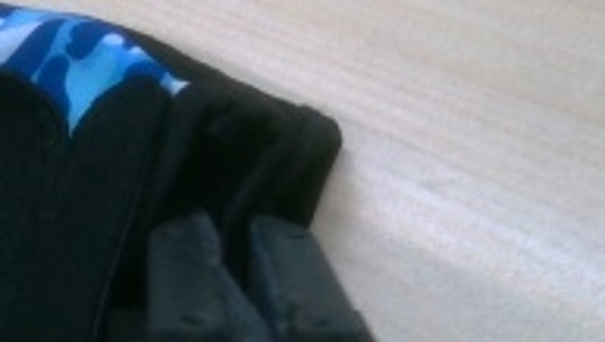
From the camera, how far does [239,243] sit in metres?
0.096

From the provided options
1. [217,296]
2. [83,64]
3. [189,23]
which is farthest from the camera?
[189,23]

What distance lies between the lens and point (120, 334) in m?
0.084

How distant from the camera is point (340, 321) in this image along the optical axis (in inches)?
2.91

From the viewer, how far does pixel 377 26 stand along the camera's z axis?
0.138 m

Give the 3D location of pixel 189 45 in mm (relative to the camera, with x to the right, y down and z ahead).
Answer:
(-25, -27, 147)

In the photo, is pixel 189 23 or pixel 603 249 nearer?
pixel 603 249

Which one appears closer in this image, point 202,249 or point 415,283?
point 202,249

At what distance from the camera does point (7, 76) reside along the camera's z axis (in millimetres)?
99

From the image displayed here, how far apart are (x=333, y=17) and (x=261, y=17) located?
1.5cm

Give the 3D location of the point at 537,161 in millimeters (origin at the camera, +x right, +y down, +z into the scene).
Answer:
(36, -1, 118)

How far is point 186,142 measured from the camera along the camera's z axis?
94mm

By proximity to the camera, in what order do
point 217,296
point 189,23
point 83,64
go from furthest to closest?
point 189,23
point 83,64
point 217,296

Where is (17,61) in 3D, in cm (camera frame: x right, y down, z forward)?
(-4.4, -1.7, 10.0)

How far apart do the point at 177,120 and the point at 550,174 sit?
6.0 centimetres

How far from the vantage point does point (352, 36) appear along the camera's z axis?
0.453 feet

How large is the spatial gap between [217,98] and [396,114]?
0.042 meters

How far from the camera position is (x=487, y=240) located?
11.4 centimetres

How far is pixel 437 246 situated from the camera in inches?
4.55

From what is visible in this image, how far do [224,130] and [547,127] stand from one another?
0.055 metres

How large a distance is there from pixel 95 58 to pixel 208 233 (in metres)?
0.033

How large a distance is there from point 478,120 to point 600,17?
0.086 feet

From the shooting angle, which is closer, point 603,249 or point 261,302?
point 261,302
